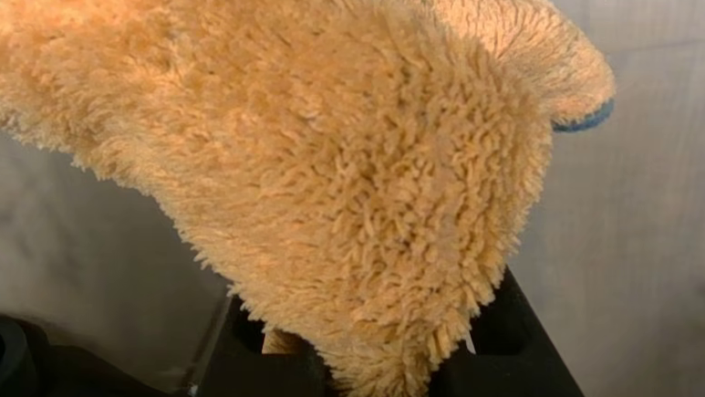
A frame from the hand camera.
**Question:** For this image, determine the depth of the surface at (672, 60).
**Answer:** I'd say 0.465 metres.

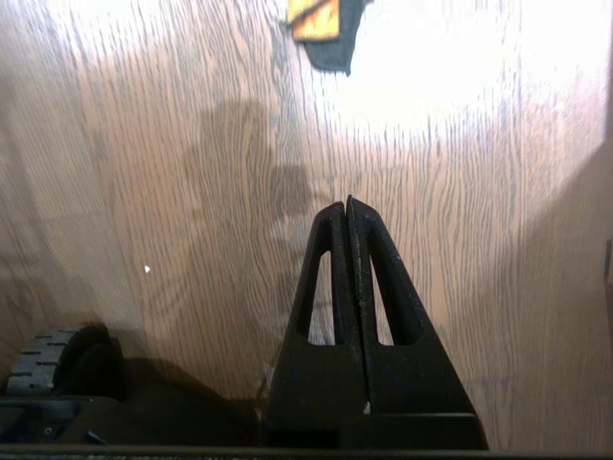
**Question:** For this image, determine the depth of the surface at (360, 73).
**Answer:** I'd say 0.461 metres.

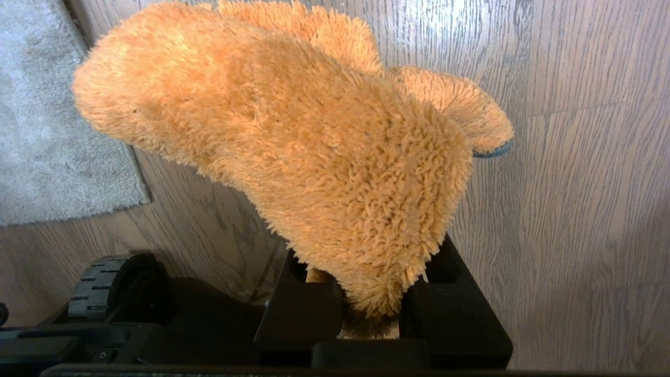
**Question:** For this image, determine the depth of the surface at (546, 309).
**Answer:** I'd say 0.577 metres.

